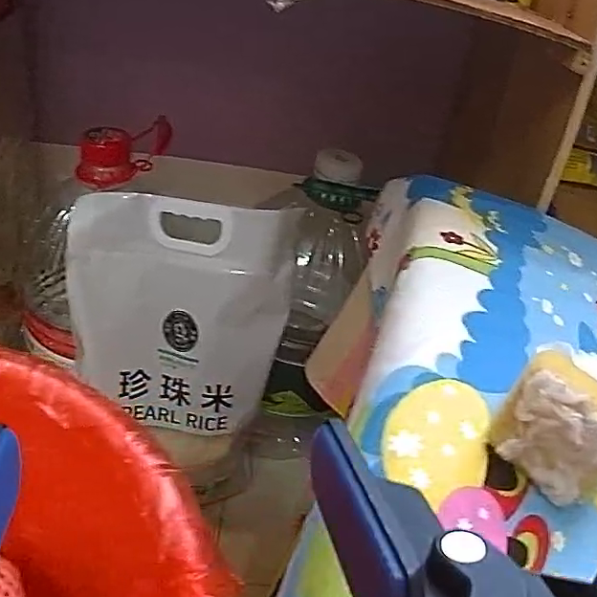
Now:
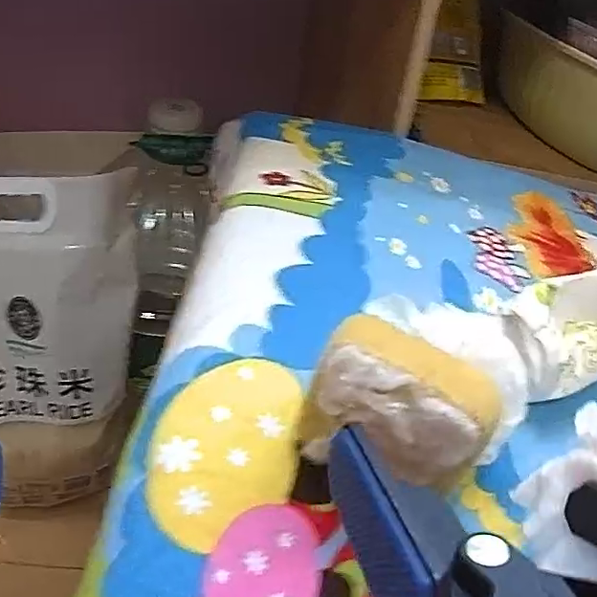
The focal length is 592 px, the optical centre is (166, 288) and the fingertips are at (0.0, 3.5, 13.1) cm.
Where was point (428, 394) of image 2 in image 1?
[595, 409]
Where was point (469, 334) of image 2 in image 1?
out of view
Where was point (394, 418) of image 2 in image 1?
[574, 425]
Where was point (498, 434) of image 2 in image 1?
out of view
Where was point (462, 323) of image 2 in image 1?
out of view
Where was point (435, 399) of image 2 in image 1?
out of view
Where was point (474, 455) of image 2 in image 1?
out of view
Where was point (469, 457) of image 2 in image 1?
out of view
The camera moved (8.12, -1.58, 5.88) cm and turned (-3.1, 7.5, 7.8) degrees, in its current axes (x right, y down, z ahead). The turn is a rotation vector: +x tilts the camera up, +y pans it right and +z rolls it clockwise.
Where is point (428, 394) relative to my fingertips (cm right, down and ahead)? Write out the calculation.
In image 1: (595, 409)
Lens distortion: too large to triangulate
Estimated depth ~ 16.9 cm
Right of the camera ~ 8.1 cm
Down from the camera ~ 3.3 cm
Offset = (right, down, depth) - fingertips = (8.1, 3.3, 16.9) - (0.0, 3.5, 13.1) = (8.1, -0.2, 3.8) cm
If I closed now, would that point be between the fingertips? no
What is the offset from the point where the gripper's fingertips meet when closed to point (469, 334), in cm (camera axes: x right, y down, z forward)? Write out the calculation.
In image 1: out of view, so can't triangulate
Estimated depth ~ 19.5 cm
Right of the camera ~ 11.0 cm
Down from the camera ~ 1.7 cm
Offset = (right, down, depth) - fingertips = (11.0, 1.7, 19.5) - (0.0, 3.5, 13.1) = (11.0, -1.8, 6.4) cm
If I closed now, would that point be between the fingertips? no
